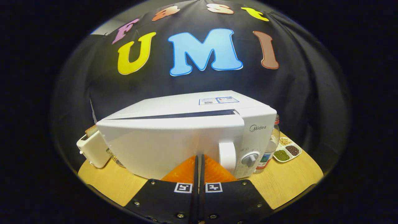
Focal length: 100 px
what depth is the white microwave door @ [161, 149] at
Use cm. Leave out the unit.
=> 14.5
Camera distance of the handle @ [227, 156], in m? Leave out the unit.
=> 0.116
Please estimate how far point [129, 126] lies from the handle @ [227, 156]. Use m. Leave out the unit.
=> 0.151
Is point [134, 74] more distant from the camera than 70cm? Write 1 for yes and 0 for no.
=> 0
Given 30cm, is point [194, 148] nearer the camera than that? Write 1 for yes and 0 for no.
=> 1
